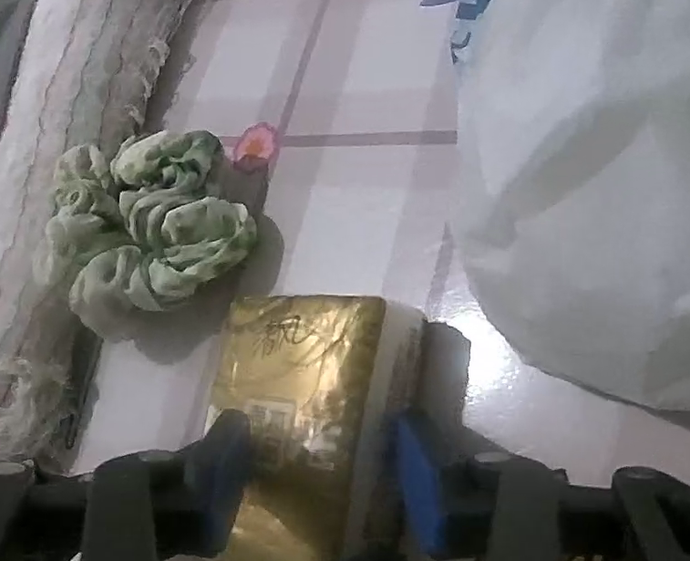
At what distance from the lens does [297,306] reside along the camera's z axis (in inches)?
5.95

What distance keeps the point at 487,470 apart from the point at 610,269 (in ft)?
0.121

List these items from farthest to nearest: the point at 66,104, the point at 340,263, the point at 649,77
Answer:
the point at 66,104 → the point at 340,263 → the point at 649,77

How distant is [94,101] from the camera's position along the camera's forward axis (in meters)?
0.266

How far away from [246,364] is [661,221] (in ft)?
0.307

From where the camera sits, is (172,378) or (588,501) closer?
(588,501)

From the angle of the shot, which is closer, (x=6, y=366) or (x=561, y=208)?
(x=561, y=208)

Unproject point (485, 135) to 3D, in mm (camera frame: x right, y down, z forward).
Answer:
(25, -26, 117)

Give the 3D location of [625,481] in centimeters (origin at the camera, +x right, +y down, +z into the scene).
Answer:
(3.9, 2.8, 8.6)

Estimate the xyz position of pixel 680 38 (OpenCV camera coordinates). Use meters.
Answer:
(0.048, -0.034, 0.083)

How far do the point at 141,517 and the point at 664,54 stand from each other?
0.093 metres

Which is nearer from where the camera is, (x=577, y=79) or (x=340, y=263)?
(x=577, y=79)

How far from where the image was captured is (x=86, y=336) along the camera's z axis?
0.265 m

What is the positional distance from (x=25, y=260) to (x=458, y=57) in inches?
7.14

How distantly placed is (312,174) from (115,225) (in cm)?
7.7

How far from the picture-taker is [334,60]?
0.234 meters

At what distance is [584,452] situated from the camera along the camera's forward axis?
146mm

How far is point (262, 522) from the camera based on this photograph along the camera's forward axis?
13.4 centimetres

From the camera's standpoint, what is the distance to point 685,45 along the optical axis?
0.083 m

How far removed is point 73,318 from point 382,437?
168 mm

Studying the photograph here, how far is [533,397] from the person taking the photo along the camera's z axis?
0.518ft

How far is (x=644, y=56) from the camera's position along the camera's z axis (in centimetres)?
8.7

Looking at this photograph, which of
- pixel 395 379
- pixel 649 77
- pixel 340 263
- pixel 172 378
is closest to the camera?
pixel 649 77
